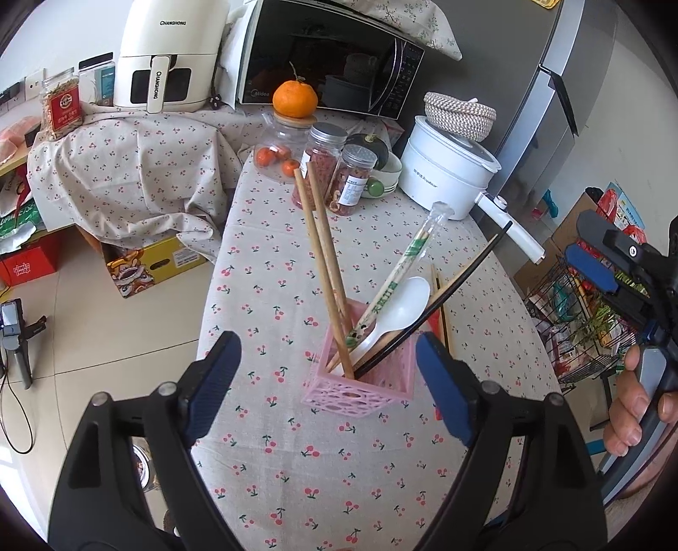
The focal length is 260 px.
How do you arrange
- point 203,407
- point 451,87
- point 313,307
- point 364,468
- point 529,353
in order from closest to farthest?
point 203,407, point 364,468, point 313,307, point 529,353, point 451,87

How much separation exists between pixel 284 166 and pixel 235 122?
0.163m

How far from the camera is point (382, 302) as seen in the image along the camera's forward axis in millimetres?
197

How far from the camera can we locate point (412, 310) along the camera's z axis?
0.668 ft

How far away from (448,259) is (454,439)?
33.9cm

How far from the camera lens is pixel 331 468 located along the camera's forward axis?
0.651 feet

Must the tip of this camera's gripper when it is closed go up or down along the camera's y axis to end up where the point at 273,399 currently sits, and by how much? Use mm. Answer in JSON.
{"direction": "down", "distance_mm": 99}

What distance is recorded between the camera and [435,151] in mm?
470

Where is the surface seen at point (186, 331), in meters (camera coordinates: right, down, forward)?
(-0.343, 0.158, 0.556)

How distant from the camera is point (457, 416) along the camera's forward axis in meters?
0.068

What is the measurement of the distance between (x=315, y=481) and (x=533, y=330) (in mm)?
493

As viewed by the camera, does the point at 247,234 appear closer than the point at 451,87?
Yes

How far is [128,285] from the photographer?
52.0 cm

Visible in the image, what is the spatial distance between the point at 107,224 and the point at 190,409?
58.8 centimetres

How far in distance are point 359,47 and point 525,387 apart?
0.752m

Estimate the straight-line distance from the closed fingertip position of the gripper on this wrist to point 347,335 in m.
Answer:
0.090

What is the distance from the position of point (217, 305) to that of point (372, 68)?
61.2cm

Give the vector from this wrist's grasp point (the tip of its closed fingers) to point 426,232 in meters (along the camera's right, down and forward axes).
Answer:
(0.066, -0.058, 0.034)

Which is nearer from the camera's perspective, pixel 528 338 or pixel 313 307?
pixel 313 307

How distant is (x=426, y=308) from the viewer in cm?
20.7

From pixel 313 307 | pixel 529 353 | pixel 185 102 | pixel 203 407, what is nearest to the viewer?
pixel 203 407

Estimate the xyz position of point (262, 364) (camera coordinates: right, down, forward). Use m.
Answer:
(-0.070, 0.104, 0.259)

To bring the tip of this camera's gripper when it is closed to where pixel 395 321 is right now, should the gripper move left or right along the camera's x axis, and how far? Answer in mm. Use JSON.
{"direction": "right", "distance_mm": 57}

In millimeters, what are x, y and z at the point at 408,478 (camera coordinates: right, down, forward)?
(87, 228, 201)

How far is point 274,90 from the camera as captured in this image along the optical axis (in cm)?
44.6

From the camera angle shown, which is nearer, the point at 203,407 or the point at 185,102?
the point at 203,407

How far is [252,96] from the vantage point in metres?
0.433
